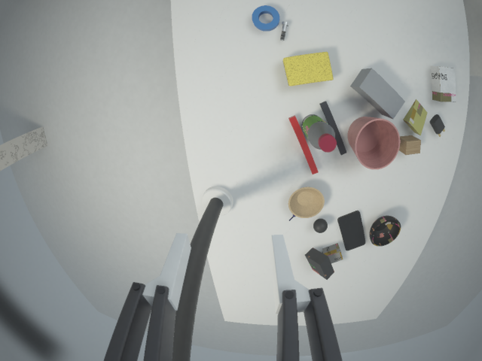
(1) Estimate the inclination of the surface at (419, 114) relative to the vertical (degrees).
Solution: 67
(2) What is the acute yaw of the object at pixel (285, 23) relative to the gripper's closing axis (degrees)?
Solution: 80
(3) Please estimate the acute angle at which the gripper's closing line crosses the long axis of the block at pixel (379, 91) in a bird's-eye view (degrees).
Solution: 31
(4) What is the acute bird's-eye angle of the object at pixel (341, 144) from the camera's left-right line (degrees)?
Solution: 60
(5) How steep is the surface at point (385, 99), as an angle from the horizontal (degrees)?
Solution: 0
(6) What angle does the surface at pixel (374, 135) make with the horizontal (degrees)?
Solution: 0
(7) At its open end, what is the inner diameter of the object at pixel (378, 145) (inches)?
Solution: 4.3
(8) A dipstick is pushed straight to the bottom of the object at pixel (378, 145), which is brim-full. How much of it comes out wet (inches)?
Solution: 3.2
